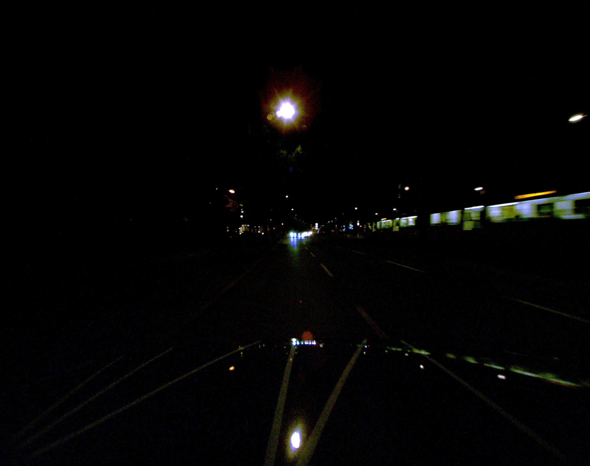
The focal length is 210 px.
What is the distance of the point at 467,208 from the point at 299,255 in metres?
12.2

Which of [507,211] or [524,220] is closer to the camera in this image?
[524,220]

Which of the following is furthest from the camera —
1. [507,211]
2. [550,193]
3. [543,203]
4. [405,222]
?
[405,222]

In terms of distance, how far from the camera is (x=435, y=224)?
1814 centimetres

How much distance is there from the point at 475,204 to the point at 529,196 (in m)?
3.26

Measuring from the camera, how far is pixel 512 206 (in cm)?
1343

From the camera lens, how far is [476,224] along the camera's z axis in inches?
538

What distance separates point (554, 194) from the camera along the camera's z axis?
9637 millimetres

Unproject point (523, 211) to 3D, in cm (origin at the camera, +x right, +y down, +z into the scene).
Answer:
(1189, -125, 1083)

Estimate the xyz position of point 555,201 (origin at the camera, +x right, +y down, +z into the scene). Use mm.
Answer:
(14082, -1831, 11227)

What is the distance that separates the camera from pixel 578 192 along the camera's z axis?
8740 mm

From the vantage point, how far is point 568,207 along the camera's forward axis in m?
9.07

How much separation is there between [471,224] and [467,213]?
822 mm

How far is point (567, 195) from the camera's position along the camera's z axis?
9.08 meters

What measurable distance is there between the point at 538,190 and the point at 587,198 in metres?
2.03

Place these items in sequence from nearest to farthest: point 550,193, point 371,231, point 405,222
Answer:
point 550,193, point 405,222, point 371,231

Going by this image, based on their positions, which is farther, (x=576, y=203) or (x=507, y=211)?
(x=507, y=211)

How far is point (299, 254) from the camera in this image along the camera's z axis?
15967 millimetres

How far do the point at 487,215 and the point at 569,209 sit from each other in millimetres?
3144

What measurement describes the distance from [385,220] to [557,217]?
19.0 m

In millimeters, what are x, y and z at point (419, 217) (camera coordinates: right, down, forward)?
(12046, -1699, 20283)

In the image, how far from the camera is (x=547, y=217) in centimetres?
1050

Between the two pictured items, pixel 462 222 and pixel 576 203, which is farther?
pixel 462 222
